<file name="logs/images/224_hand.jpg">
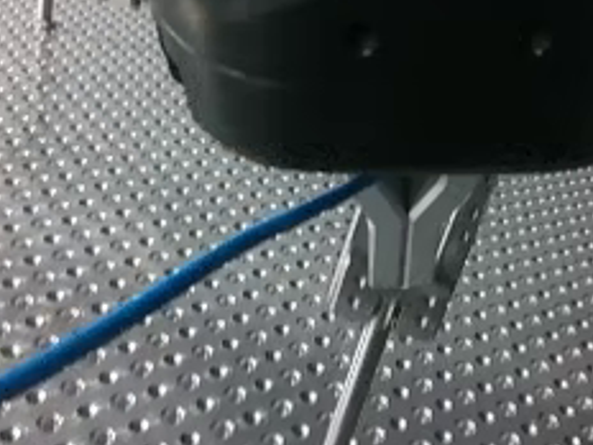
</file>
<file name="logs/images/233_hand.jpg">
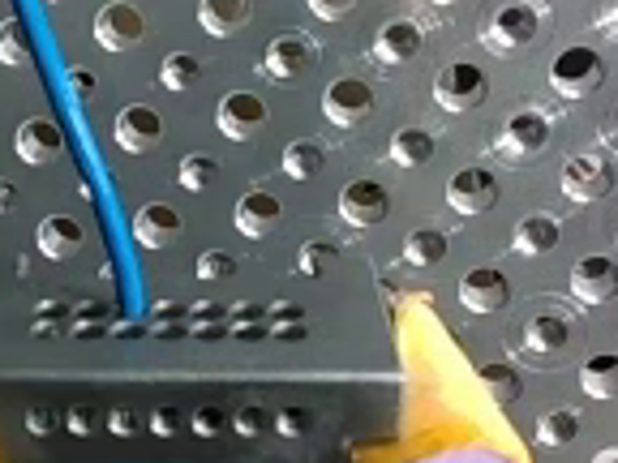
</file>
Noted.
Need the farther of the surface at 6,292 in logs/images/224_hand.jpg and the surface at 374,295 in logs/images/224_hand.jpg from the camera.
The surface at 6,292 in logs/images/224_hand.jpg

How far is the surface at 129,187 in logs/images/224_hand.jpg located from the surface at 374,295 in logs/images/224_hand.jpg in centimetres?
27 centimeters

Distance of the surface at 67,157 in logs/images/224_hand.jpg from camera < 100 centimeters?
Yes

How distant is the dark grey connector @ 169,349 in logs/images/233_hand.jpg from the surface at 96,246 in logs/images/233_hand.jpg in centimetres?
14 centimeters

